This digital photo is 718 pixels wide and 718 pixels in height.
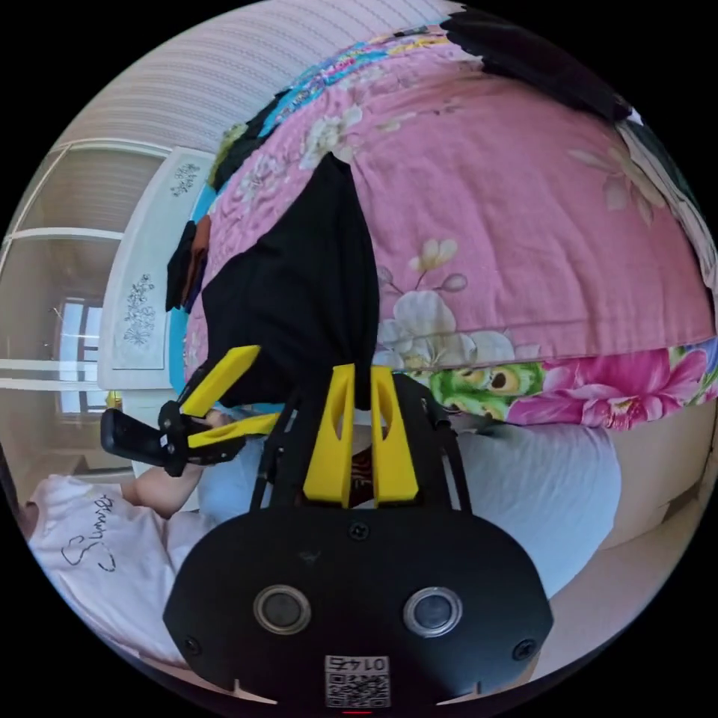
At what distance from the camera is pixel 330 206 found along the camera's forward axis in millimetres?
210

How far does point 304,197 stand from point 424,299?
0.784 feet

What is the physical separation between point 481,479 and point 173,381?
4.506ft

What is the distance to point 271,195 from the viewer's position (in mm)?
336

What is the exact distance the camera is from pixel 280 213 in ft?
1.015

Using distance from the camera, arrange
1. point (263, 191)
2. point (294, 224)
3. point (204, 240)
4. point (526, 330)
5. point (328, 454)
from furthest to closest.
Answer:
point (204, 240)
point (263, 191)
point (294, 224)
point (526, 330)
point (328, 454)

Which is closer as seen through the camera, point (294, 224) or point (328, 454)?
point (328, 454)

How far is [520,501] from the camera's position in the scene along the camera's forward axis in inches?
4.81

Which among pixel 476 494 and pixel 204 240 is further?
pixel 204 240

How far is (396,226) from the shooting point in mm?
171

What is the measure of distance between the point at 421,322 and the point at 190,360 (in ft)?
2.600

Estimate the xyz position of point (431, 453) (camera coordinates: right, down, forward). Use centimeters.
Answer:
(2.6, 3.1, 6.9)

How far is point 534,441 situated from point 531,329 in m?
0.098

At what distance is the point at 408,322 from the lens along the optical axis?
0.571ft

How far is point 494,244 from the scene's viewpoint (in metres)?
0.127

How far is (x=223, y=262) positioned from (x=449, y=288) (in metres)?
0.571

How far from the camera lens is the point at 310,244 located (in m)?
0.230

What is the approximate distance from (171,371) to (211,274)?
803 mm

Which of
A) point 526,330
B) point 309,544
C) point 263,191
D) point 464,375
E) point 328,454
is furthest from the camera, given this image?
point 263,191

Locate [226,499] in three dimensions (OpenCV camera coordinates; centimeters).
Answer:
(-28.9, 28.5, 34.5)

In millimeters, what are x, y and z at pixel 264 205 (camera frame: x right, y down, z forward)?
(-209, -350, 349)

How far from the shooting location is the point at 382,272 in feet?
0.589

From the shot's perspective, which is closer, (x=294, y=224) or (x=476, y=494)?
(x=476, y=494)
